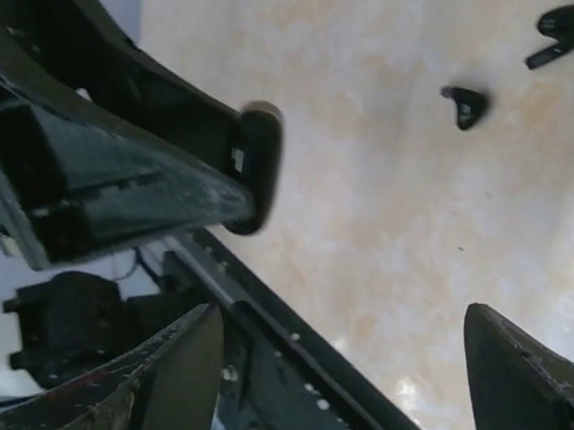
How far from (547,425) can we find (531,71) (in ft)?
0.617

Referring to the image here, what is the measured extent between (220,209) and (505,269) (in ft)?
0.416

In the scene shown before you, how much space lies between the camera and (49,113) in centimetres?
21.1

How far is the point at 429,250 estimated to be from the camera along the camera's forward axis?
0.963ft

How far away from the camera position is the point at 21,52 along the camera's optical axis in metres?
0.216

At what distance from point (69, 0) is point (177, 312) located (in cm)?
31.6

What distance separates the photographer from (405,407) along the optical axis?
0.316 m

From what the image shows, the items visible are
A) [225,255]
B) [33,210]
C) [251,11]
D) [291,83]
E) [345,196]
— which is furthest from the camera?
[225,255]

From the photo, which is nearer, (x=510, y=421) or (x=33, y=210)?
(x=510, y=421)

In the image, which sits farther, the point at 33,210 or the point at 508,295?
the point at 508,295

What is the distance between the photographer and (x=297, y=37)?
15.51 inches

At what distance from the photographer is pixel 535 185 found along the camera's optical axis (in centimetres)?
23.5

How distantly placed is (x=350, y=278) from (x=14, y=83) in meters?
0.214

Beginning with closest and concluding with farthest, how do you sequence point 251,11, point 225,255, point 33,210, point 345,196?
point 33,210 → point 345,196 → point 251,11 → point 225,255

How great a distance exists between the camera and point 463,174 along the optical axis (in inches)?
10.67

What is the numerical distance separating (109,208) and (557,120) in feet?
0.593

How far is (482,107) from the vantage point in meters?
0.251

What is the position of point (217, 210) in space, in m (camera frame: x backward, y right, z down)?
(-0.230, -0.026, -0.001)

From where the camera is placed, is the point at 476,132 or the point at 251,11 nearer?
the point at 476,132

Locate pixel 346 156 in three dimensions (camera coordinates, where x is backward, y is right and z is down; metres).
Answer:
(-0.353, 0.037, -0.035)

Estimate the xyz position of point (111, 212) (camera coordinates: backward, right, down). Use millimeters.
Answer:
(-239, -67, -1)

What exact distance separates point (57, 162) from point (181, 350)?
5.55 inches

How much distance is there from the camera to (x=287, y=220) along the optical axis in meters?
0.419
